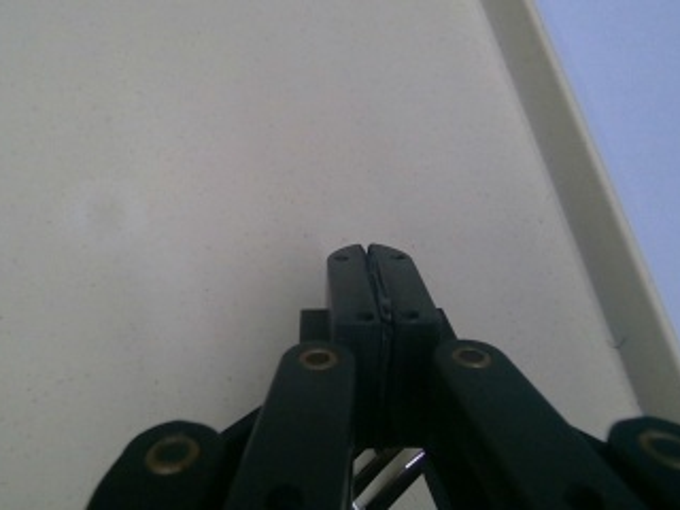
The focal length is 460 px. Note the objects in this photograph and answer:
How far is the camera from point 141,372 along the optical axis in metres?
0.11

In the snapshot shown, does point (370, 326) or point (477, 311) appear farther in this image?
point (477, 311)

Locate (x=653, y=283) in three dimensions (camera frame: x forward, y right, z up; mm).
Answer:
(137, 91, -8)

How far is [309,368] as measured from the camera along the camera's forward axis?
0.07m

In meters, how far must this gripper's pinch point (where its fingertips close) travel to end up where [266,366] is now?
0.03

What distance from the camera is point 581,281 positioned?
0.433 feet

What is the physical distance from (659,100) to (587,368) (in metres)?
0.10

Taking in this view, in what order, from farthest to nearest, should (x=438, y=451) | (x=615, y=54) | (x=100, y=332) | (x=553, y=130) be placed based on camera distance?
(x=615, y=54), (x=553, y=130), (x=100, y=332), (x=438, y=451)

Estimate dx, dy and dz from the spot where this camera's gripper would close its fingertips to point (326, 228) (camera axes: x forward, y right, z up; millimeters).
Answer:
(15, -9, 16)

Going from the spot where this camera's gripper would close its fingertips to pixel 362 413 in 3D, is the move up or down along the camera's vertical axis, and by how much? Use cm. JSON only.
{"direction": "down", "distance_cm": 1.8}

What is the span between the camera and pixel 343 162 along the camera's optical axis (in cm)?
13.3

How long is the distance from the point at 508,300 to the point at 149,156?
0.11 metres

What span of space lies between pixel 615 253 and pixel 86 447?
0.467ft

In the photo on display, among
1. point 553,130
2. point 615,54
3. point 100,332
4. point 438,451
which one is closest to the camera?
point 438,451

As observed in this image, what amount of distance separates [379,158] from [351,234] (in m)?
0.03

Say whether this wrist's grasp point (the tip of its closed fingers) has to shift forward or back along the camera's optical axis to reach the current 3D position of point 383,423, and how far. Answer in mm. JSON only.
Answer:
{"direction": "back", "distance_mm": 33}

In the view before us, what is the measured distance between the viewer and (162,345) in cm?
11.3

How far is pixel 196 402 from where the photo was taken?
11.1 cm

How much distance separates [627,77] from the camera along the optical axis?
15.9cm

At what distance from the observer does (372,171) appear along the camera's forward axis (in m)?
0.13

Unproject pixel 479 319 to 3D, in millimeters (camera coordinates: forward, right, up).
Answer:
(126, 37, -18)

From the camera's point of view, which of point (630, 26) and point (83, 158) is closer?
point (83, 158)

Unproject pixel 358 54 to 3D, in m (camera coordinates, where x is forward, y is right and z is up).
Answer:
(0.144, 0.006, 0.063)

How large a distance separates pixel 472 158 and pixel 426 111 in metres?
0.02

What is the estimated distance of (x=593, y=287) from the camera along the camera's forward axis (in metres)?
0.13

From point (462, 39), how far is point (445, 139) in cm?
3.8

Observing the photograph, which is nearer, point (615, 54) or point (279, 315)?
point (279, 315)
